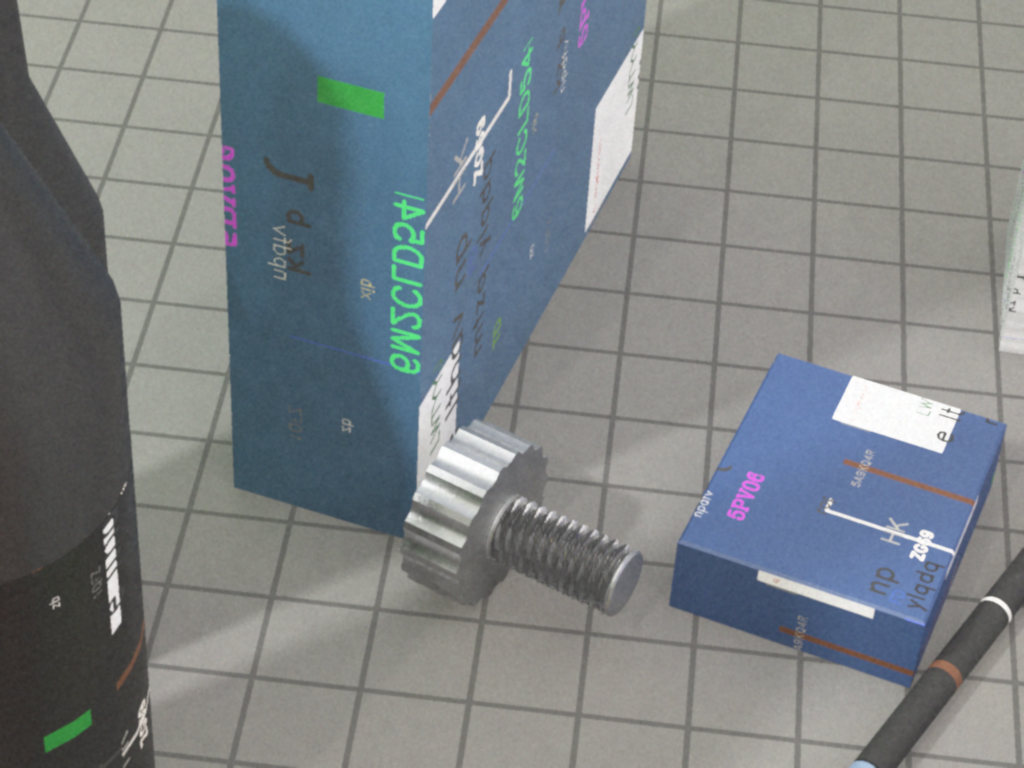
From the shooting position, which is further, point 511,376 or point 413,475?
point 511,376

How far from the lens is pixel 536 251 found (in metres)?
0.746

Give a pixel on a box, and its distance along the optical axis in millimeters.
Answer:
(838, 518), 680 millimeters

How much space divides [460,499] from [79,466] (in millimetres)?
192

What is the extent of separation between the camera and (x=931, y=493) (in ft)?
2.262

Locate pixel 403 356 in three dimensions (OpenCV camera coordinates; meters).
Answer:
(-0.029, -0.007, 0.657)

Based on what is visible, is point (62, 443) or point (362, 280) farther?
point (362, 280)

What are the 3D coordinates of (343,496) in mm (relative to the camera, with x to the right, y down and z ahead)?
(-47, 32, 700)

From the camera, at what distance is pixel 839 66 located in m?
0.886

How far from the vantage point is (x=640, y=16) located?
0.795 meters

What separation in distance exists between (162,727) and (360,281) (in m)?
0.127

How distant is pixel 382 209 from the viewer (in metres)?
0.626

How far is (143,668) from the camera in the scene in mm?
545

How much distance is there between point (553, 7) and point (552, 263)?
0.352ft

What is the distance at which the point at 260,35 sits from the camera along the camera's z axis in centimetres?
60.4

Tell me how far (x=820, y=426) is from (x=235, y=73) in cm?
20.2

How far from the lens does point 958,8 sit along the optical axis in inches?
36.12

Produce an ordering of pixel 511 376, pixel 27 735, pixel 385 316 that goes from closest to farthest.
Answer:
pixel 27 735 < pixel 385 316 < pixel 511 376
